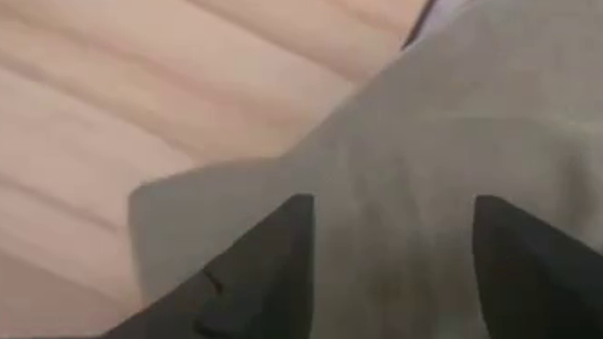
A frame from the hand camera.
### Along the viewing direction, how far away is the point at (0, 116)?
9.2 inches.

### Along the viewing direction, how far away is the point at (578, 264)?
3.0 inches.

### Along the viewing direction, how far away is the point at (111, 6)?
9.5 inches.

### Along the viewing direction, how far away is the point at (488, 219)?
3.8 inches.

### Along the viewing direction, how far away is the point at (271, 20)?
9.7 inches.

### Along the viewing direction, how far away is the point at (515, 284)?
3.4 inches.

